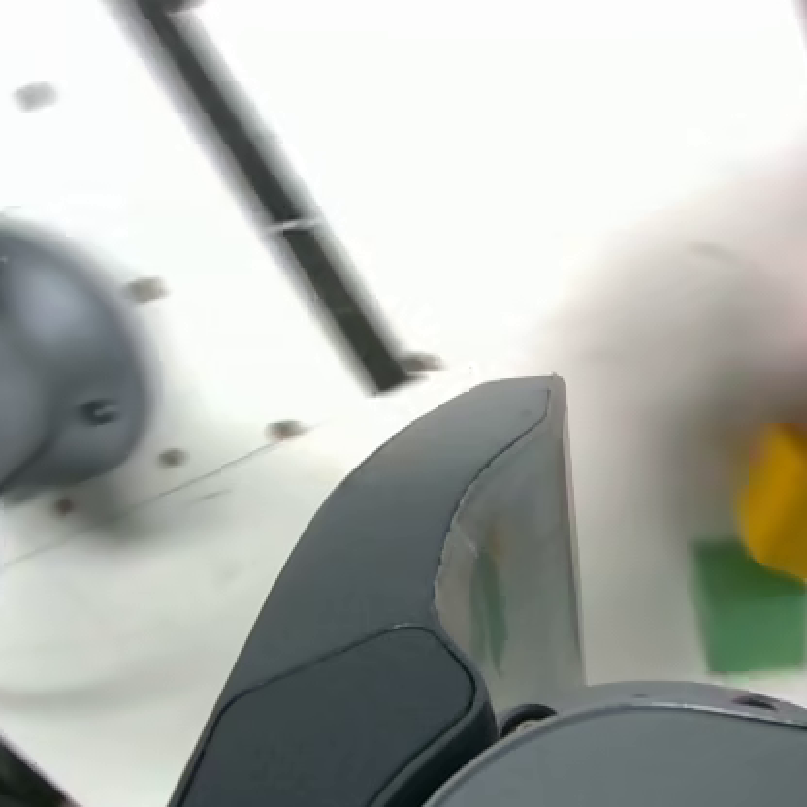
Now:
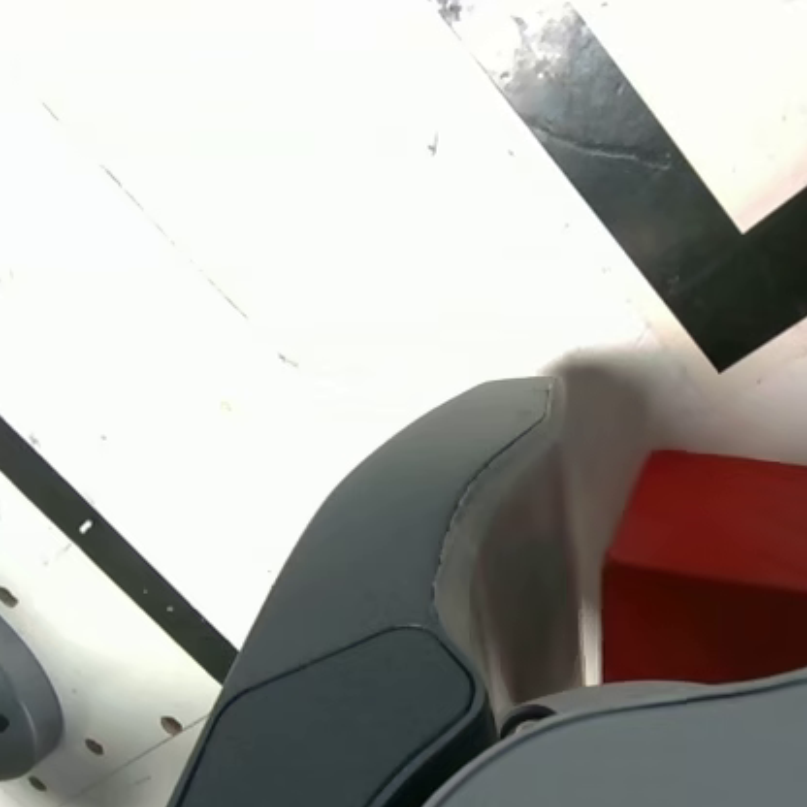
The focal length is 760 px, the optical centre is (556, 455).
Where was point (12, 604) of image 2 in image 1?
[153, 297]
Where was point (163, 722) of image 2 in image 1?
[268, 429]
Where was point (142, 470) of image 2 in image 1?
[389, 178]
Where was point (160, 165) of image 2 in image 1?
out of view
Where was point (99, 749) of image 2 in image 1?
[181, 459]
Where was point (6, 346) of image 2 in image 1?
[297, 44]
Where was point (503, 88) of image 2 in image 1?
out of view
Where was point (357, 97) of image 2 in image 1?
out of view
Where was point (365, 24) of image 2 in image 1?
out of view
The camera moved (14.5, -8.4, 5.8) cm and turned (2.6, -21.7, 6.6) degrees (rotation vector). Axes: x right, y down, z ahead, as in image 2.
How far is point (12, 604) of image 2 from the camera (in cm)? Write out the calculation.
In image 1: (153, 297)
Lens distortion: small
Without the rotation = (153, 297) rotated by (-2.6, 21.7, -6.6) degrees = (463, 375)
Shift in x = 463 − 12 = 451 px
Pixels from centre = 463 − 556 = -93 px
Depth = (focal length × move right − pixels from centre × move ahead) / shift = (760 × 14.5 − (-93) × 5.8) / 451 = (11020 − (-539.4)) / 451 = 11559.4 / 451 = 25.6 cm
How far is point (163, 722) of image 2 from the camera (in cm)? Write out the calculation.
In image 1: (268, 429)
Lens distortion: small
Without the rotation = (268, 429) rotated by (-2.6, 21.7, -6.6) degrees = (569, 479)
Shift in x = 569 − 163 = 406 px
Pixels from centre = 569 − 556 = 13 px
Depth = (focal length × move right − pixels from centre × move ahead) / shift = (760 × 14.5 − 13 × 5.8) / 406 = (11020 − 75.4) / 406 = 10944.6 / 406 = 27.0 cm
